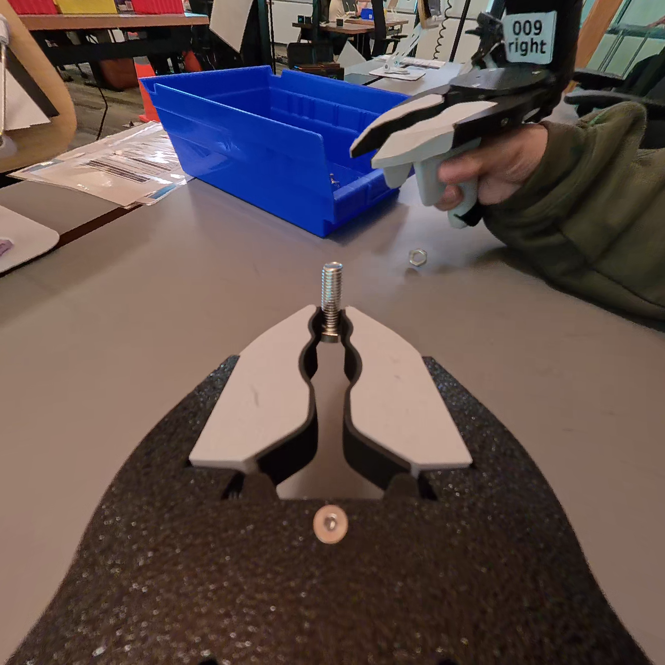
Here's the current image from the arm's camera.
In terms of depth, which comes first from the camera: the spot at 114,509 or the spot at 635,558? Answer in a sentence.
Of the two, the spot at 114,509 and the spot at 635,558, the one nearest the camera is the spot at 114,509.
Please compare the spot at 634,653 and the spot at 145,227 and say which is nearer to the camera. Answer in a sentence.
Looking at the spot at 634,653 and the spot at 145,227, what sits nearer the lens is the spot at 634,653.
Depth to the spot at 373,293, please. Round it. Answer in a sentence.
The distance from the camera to the spot at 373,293 is 26 centimeters.
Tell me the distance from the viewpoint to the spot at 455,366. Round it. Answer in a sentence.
The spot at 455,366 lies at roughly 21 centimeters from the camera.
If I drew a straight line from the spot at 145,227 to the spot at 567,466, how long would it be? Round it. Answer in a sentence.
Going straight from the spot at 145,227 to the spot at 567,466 covers 43 centimeters.
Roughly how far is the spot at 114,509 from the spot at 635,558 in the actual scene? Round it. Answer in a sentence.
A string stretched from the spot at 114,509 to the spot at 635,558 would measure 23 centimeters.
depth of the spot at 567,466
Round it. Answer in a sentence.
The depth of the spot at 567,466 is 17 centimeters.
